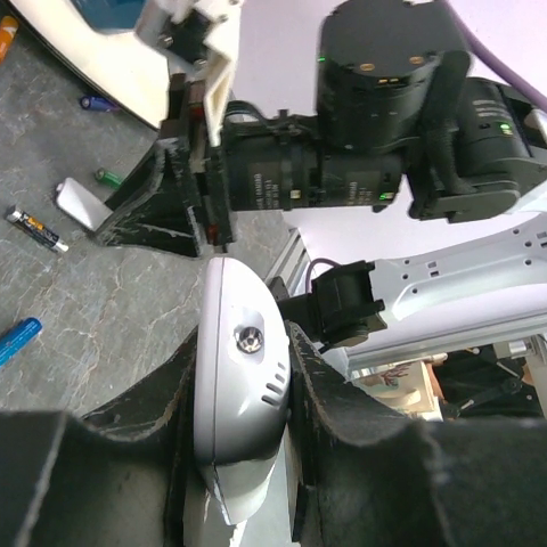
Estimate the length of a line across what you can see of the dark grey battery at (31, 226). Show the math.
True span: about 4.2 cm
Edge pixels: (8, 209), (65, 251)
Apparent span = sqrt((65 - 8)^2 + (251 - 209)^2) = 71 px
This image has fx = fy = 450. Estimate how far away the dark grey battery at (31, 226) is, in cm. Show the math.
Depth = focal length * true span / apparent span = 450 * 4.2 / 71 = 26.6 cm
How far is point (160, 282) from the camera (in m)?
0.394
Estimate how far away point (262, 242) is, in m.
0.663
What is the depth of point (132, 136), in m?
0.417
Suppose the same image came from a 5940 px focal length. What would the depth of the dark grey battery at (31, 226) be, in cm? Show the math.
Depth = focal length * true span / apparent span = 5940 * 4.2 / 71 = 351.4 cm
